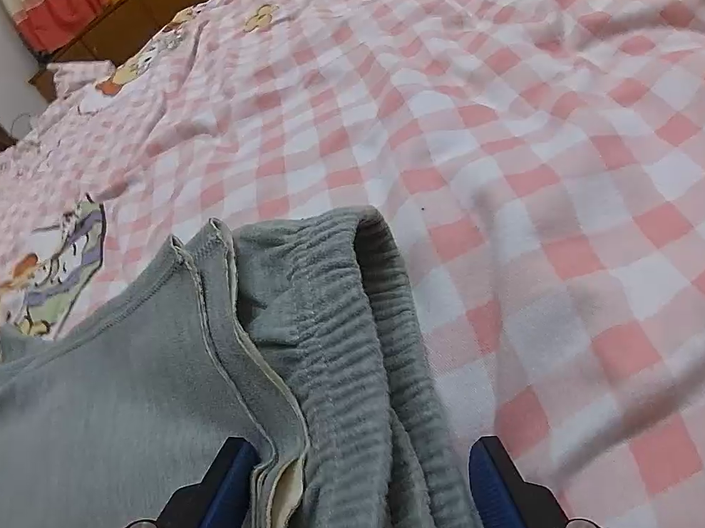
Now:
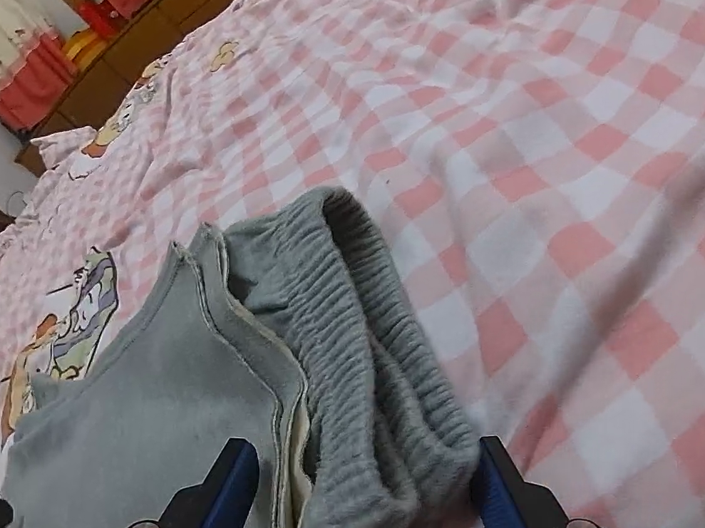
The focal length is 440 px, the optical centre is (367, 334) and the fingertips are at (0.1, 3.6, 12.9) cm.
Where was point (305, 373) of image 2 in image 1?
[308, 429]
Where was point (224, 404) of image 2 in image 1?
[211, 433]
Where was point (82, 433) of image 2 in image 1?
[45, 406]
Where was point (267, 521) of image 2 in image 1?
out of view
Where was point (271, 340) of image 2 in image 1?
[276, 385]
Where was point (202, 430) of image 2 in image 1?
[182, 453]
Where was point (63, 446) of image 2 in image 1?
[25, 410]
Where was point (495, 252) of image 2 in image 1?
[535, 330]
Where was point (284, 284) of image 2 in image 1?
[297, 319]
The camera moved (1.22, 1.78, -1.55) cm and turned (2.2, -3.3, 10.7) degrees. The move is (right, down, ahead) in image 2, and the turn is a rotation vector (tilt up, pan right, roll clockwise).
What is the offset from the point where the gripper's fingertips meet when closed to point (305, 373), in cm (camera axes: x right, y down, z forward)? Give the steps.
In image 1: (308, 429)
Lens distortion: small
With the camera's turn undone = (308, 429) rotated by (-2.2, 3.3, -10.7) degrees = (353, 453)
Parallax in y = 453 - 373 = 80 px
Pixels from centre = 453 - 334 = 119 px
Depth = (focal length * move down - pixels from centre * move ahead) / parallax = (440 * 1.78 - 119 * (-1.55)) / 80 = (783.2 - (-184.45)) / 80 = 967.65 / 80 = 12.1 cm
Right of the camera = (x - centre x) * depth / focal length = (305 - 367) * 12.1 / 440 = -1.7 cm
Down from the camera = (y - centre y) * depth / focal length = (373 - 334) * 12.1 / 440 = 1.1 cm
From the fingertips = (right, down, depth) - fingertips = (-1.7, 1.1, 12.1) - (0.1, 3.6, 12.9) = (-1.8, -2.5, -0.8) cm
Between the fingers? no
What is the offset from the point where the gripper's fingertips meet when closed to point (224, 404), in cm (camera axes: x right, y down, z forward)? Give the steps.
In image 1: (211, 433)
Lens distortion: small
With the camera's turn undone = (211, 433) rotated by (-2.2, 3.3, -10.7) degrees = (260, 474)
Parallax in y = 474 - 404 = 70 px
Pixels from centre = 474 - 334 = 140 px
Depth = (focal length * move down - pixels from centre * move ahead) / parallax = (440 * 1.78 - 140 * (-1.55)) / 70 = (783.2 - (-217)) / 70 = 1000.2 / 70 = 14.3 cm
Right of the camera ~ -4.9 cm
Down from the camera ~ 2.4 cm
From the fingertips = (right, down, depth) - fingertips = (-4.9, 2.4, 14.3) - (0.1, 3.6, 12.9) = (-5.0, -1.2, 1.4) cm
Between the fingers? no
